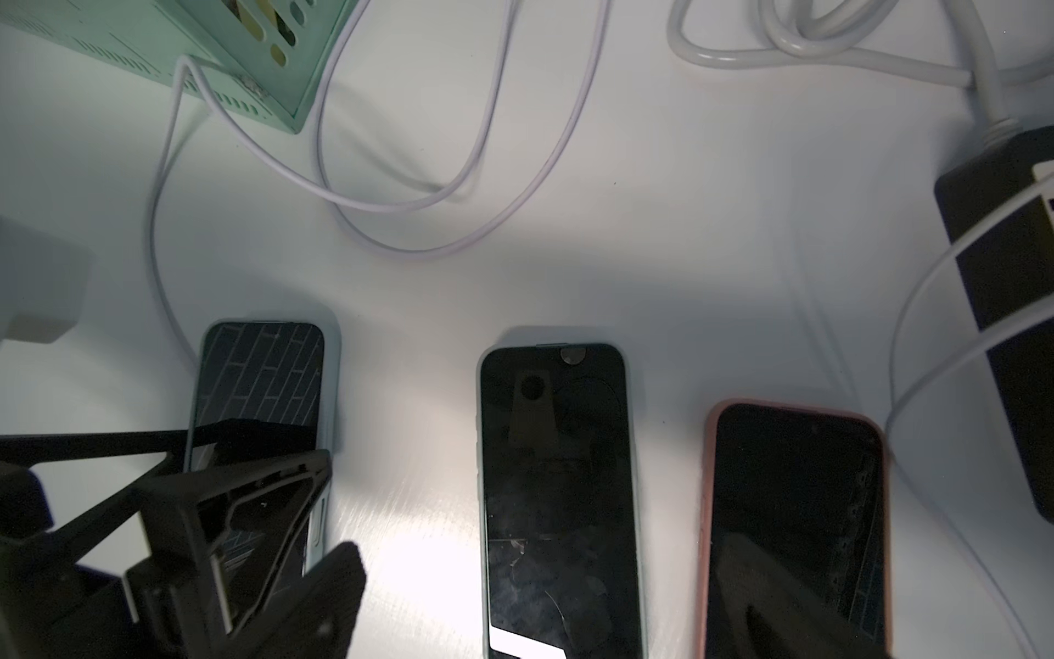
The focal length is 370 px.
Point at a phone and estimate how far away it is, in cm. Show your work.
Position in the image: (558, 465)
Endpoints: (481, 505), (634, 500)
Apparent size = √((634 − 481)² + (505 − 500)²) = 153 px
True size ≈ 7.4 cm
Depth = focal length × true size / apparent size = 370 × 7.4 / 153 = 17.9 cm
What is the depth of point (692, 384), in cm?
18.6
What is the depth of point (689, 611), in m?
0.174
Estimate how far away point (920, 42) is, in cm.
19.2
